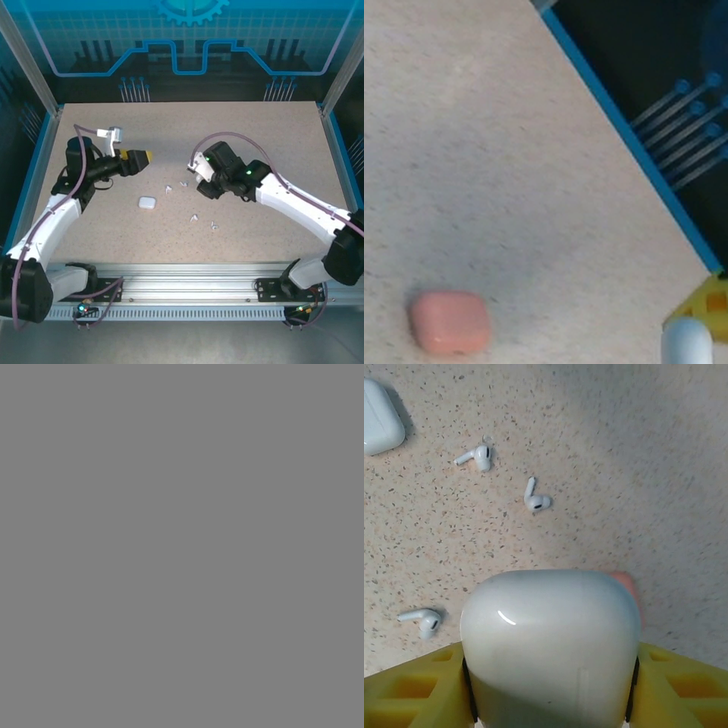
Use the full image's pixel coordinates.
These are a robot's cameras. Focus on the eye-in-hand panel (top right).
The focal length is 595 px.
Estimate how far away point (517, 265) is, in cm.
51.6
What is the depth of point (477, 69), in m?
0.656
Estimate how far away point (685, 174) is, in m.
0.835
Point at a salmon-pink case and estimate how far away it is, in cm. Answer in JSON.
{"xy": [448, 320], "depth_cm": 40.4}
